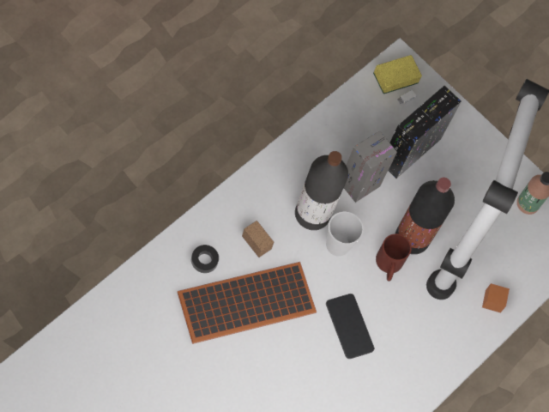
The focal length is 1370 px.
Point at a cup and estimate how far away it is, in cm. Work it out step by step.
Position in the image: (343, 233)
Opposite edges: (327, 248), (356, 216)
Size in pixels = √((356 − 327)² + (248 − 216)²) = 43 px
True size ≈ 10.4 cm
Distance from the camera = focal length × true size / size in pixels = 1370 × 10.4 / 43 = 331.3 cm
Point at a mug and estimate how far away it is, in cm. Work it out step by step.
Position in the image: (393, 254)
Opposite edges: (382, 270), (403, 236)
Size in pixels = √((403 − 382)² + (270 − 236)²) = 40 px
True size ≈ 9.6 cm
Distance from the camera = focal length × true size / size in pixels = 1370 × 9.6 / 40 = 328.8 cm
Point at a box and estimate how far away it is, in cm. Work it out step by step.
Position in the image: (422, 130)
Opposite edges: (397, 152), (458, 98)
Size in pixels = √((458 − 397)² + (152 − 98)²) = 81 px
True size ≈ 19.2 cm
Distance from the camera = focal length × true size / size in pixels = 1370 × 19.2 / 81 = 324.7 cm
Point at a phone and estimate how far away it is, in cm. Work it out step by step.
Position in the image: (350, 326)
Opposite edges: (338, 297), (361, 355)
Size in pixels = √((361 − 338)² + (355 − 297)²) = 62 px
True size ≈ 14.8 cm
Distance from the camera = focal length × true size / size in pixels = 1370 × 14.8 / 62 = 327.0 cm
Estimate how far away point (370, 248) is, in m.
3.29
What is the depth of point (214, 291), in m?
3.17
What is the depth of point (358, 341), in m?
3.18
